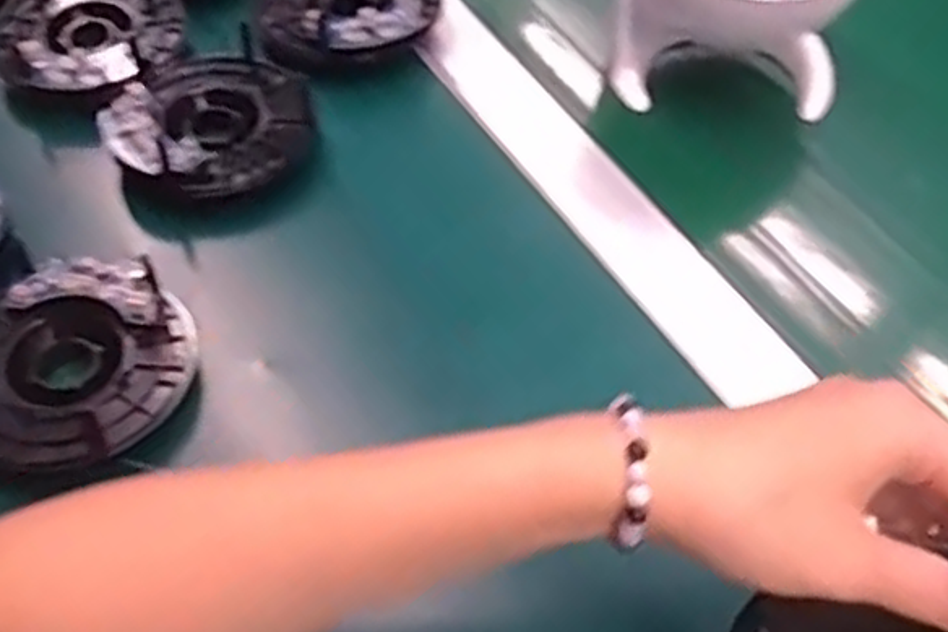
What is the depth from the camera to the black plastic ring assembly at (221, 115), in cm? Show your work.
Edges: (123, 178), (306, 80)
Actual span parallel to the image plane: about 10.2 cm
Span in pixels = sqrt((306 - 123)^2 + (178 - 80)^2) = 208 px
Focal length: about 1020 px
Distance = focal length * actual span / span in pixels = 1020 * 10.2 / 208 = 50.0 cm
